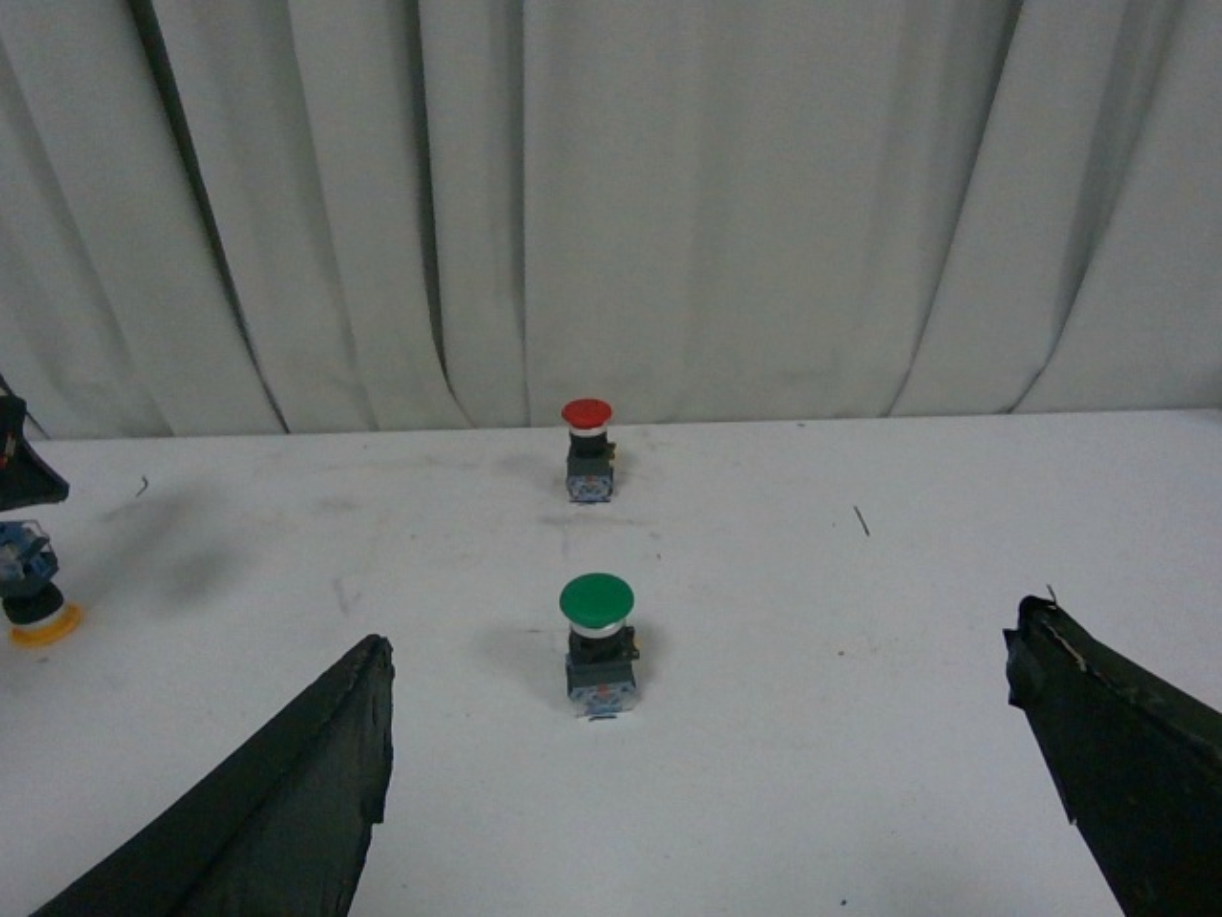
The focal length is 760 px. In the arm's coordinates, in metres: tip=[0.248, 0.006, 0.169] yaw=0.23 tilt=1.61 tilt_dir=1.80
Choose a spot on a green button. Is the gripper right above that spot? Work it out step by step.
Green button: at (598, 642)
Where the gripper would land: below the image
Offset right in the image ≈ -0.021 m
Offset up in the image ≈ 0.227 m
Image right, in the arm's axes = (cos(yaw), sin(yaw)) = (cos(0.23), sin(0.23)) = (0.974, 0.228)
Image up, in the arm's axes = (-sin(yaw), cos(yaw)) = (-0.228, 0.974)
Move = offset right × image right + offset up × image up = -0.021 × (0.974, 0.228) + 0.227 × (-0.228, 0.974) = (-0.072, 0.216) m
Goal = tip + move = (0.248, 0.006) + (-0.072, 0.216) = (0.176, 0.222) m
Length of the move = √((-0.072)² + 0.216²) = 0.228 m
Lined up (within 0.02 m)? 0.228 ≥ 0.02, so no
